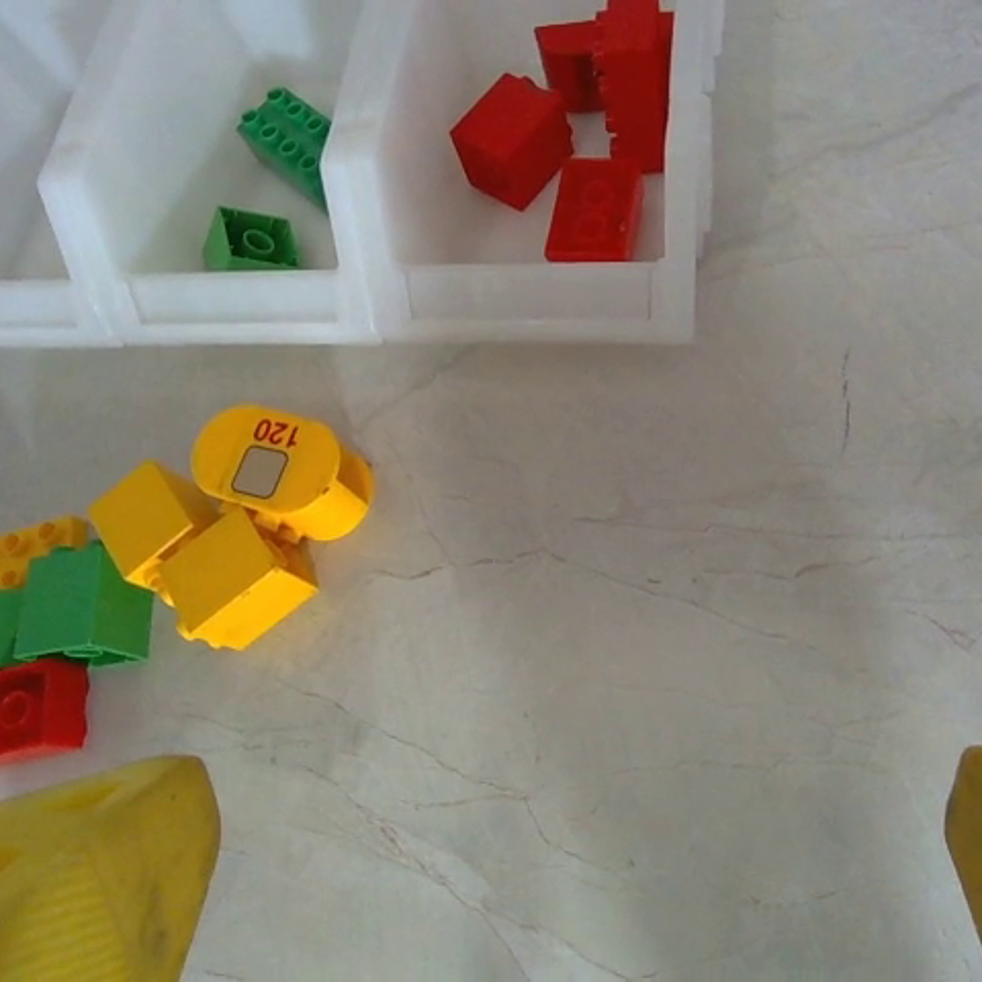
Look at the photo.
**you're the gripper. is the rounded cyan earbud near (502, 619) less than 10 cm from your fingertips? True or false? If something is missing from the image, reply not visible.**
not visible

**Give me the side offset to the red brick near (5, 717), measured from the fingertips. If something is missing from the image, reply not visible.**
Close to 21.0 cm to the left.

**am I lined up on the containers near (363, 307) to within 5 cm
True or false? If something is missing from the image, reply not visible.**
false

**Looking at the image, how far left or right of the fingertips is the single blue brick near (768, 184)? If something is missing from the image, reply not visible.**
not visible

